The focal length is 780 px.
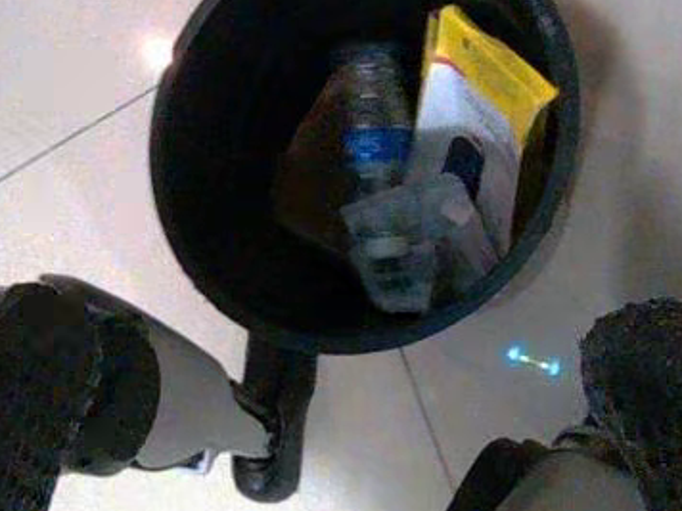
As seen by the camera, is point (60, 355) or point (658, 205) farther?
point (658, 205)

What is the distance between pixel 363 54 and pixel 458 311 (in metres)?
0.250

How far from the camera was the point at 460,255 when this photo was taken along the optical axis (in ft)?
1.790

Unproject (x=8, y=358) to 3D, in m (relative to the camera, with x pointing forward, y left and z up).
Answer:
(0.079, 0.035, -0.011)

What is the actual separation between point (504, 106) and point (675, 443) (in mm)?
435

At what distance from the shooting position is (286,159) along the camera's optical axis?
609 mm

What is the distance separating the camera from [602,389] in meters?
0.102

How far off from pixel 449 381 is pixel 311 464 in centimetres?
14.3

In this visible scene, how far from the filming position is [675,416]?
8.6 centimetres

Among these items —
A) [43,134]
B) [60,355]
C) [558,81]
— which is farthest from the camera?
[43,134]

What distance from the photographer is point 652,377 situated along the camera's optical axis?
0.091 m

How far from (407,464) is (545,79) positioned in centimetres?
33.0

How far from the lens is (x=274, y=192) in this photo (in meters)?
0.606

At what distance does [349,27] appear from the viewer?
0.587 m

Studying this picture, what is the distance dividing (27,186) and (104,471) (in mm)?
494

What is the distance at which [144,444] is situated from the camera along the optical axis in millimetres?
397

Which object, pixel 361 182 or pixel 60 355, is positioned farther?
pixel 361 182

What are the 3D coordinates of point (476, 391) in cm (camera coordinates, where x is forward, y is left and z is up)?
(61.6, -10.5, -10.8)

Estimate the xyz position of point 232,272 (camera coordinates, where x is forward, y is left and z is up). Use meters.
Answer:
(0.499, 0.072, -0.011)

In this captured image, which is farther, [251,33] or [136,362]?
[251,33]

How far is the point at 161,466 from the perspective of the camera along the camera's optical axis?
0.435 meters

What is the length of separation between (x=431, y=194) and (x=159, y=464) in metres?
0.252

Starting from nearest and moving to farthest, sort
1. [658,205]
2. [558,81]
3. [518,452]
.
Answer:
[518,452], [558,81], [658,205]
